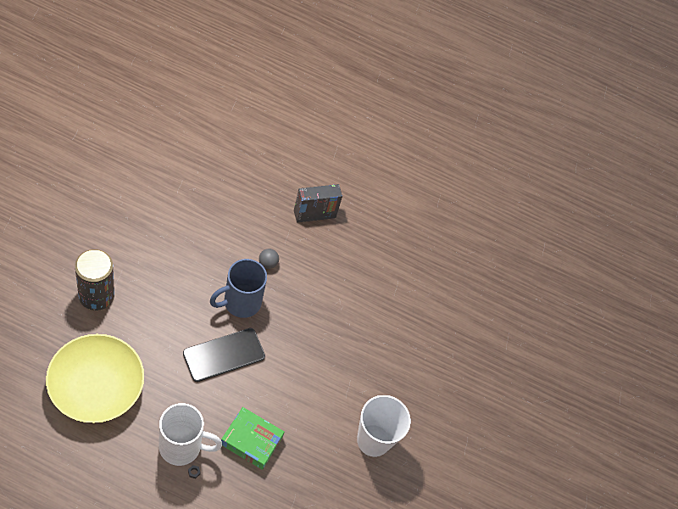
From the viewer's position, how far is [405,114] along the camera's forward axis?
7.409 feet

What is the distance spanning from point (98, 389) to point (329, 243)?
1.774ft

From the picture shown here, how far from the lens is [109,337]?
183.9 centimetres

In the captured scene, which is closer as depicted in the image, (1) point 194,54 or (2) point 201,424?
(2) point 201,424

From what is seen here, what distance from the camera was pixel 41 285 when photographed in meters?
1.912

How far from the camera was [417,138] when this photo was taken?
2.231 m

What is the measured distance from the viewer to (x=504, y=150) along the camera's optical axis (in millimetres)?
2254

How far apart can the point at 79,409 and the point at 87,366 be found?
8.5 cm

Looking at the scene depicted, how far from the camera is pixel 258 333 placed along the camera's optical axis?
193.5 cm

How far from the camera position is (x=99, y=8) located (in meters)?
2.266

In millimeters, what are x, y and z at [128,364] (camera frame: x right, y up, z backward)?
(-380, -198, -1844)

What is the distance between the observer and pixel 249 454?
178.5 cm

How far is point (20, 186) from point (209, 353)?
1.688 ft

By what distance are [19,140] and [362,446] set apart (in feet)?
3.032

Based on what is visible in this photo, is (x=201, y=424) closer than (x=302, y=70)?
Yes

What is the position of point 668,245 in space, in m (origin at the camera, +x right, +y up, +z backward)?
(0.709, 0.019, -2.198)

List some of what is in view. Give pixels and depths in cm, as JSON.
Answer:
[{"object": "mug", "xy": [245, 281], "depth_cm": 196.5}, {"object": "box", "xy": [318, 203], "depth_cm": 202.4}]

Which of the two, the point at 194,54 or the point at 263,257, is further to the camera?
the point at 194,54
